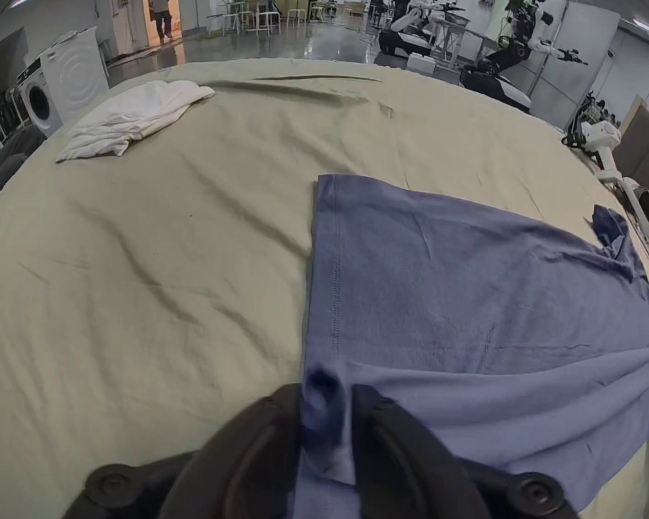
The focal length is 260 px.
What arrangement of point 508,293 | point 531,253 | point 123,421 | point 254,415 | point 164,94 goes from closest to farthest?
point 254,415 → point 123,421 → point 508,293 → point 531,253 → point 164,94

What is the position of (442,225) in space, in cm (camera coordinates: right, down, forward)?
(11.1, -3.4, 22.9)

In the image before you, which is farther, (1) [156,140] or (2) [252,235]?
(1) [156,140]

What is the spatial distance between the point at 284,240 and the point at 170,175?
168mm

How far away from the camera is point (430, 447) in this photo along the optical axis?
0.194ft

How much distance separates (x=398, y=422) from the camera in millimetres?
74

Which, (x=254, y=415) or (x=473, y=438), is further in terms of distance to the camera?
(x=473, y=438)

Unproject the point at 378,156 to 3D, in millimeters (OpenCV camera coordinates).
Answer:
(63, -122, 286)

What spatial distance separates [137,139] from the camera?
0.294 metres

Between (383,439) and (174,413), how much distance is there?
0.434 feet

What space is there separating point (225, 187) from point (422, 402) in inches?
9.66

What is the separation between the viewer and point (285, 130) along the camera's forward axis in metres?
0.306

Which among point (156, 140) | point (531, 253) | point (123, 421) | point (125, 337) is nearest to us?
point (123, 421)

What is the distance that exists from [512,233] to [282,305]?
24.8cm

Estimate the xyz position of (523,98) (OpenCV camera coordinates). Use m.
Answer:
(1.824, -1.550, 1.638)

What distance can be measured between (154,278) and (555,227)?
0.439 m

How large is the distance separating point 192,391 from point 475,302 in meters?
0.217

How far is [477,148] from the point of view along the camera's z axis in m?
0.343

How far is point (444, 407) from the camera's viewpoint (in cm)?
13.2

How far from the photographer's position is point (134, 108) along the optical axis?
311 mm

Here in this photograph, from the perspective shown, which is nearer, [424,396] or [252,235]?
[424,396]

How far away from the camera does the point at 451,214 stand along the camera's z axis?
239mm

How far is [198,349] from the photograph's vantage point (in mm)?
150
